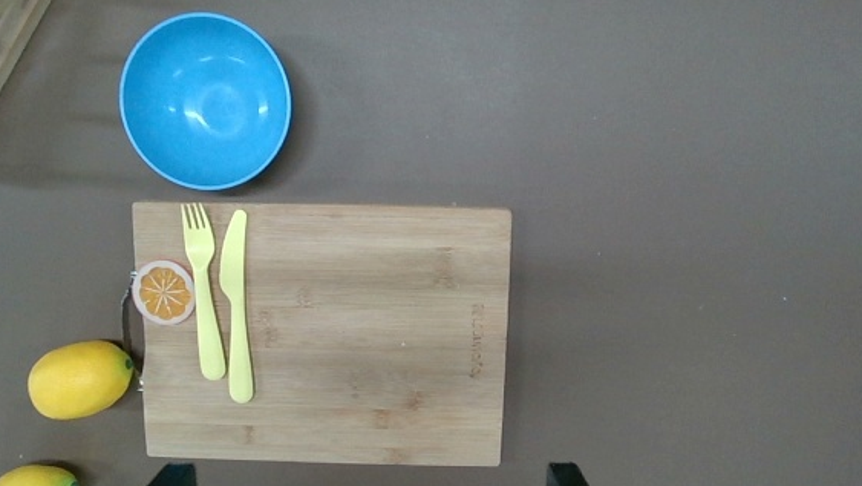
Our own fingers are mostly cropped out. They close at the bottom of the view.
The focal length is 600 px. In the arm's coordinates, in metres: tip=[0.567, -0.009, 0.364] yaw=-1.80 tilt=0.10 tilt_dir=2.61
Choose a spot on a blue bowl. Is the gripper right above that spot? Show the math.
Blue bowl: pixel (202, 83)
Spot straight below the gripper: (410, 247)
Error right in the image ≈ -0.171 m
Error up in the image ≈ 0.142 m
Image right, in the arm's axes = (cos(yaw), sin(yaw)) = (cos(-1.80), sin(-1.80)) = (-0.227, -0.974)
Image up, in the arm's axes = (-sin(yaw), cos(yaw)) = (0.974, -0.227)
Move = error right × image right + error up × image up = -0.171 × (-0.227, -0.974) + 0.142 × (0.974, -0.227) = (0.177, 0.134) m
New position = tip + move = (0.567, -0.009) + (0.177, 0.134) = (0.744, 0.125) m
Length of the move = √(0.177² + 0.134²) = 0.222 m
Lined up (within 0.02 m)? 0.222 ≥ 0.02, so no
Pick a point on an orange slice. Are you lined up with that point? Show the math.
Orange slice: pixel (163, 290)
Spot straight below the gripper: (410, 247)
Error right in the image ≈ -0.219 m
Error up in the image ≈ -0.033 m
Image right, in the arm's axes = (cos(yaw), sin(yaw)) = (cos(-1.80), sin(-1.80)) = (-0.227, -0.974)
Image up, in the arm's axes = (-sin(yaw), cos(yaw)) = (0.974, -0.227)
Move = error right × image right + error up × image up = -0.219 × (-0.227, -0.974) + (-0.033) × (0.974, -0.227) = (0.018, 0.221) m
New position = tip + move = (0.567, -0.009) + (0.018, 0.221) = (0.585, 0.212) m
Length of the move = √(0.018² + 0.221²) = 0.222 m
Lined up (within 0.02 m)? 0.222 ≥ 0.02, so no
